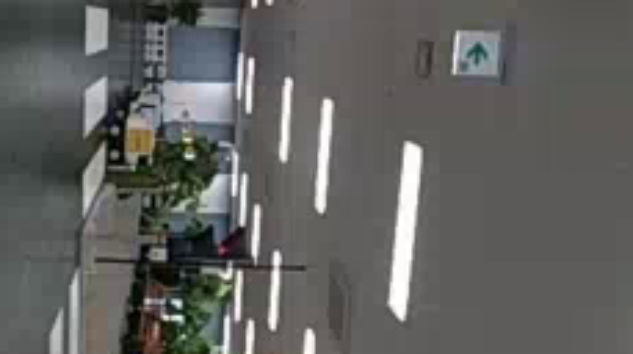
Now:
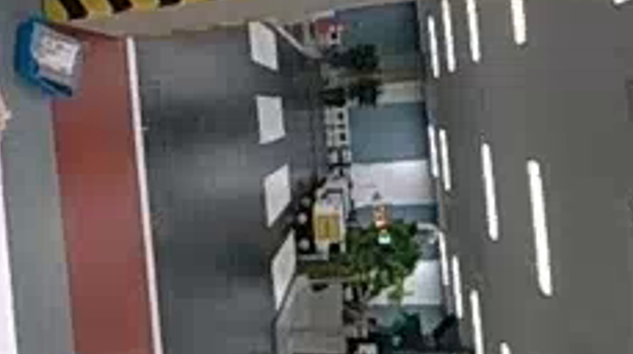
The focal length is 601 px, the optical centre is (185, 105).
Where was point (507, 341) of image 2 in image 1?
[279, 249]
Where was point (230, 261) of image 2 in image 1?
[45, 170]
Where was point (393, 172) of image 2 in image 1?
[201, 92]
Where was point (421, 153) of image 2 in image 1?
[229, 76]
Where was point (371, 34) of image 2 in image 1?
out of view
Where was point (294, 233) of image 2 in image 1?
[106, 144]
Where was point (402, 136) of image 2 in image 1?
[214, 59]
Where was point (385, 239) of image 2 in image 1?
[190, 155]
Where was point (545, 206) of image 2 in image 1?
[331, 138]
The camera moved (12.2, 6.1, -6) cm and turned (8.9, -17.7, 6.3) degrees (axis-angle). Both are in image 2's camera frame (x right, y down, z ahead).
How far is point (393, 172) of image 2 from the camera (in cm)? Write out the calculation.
Match in image 1: (201, 92)
Lens distortion: small
Without the rotation = (201, 92) rotated by (-8.9, 17.7, -6.3) degrees = (399, 176)
Shift in x = 399 - 393 = 6 px, too small to triangulate
Estimated depth: about 1296.0 cm
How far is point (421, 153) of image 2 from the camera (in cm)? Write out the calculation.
Match in image 1: (229, 76)
Lens distortion: small
Without the rotation = (229, 76) rotated by (-8.9, 17.7, -6.3) degrees = (429, 156)
Shift in x = 429 - 421 = 8 px, too small to triangulate
Estimated depth: about 1283.4 cm
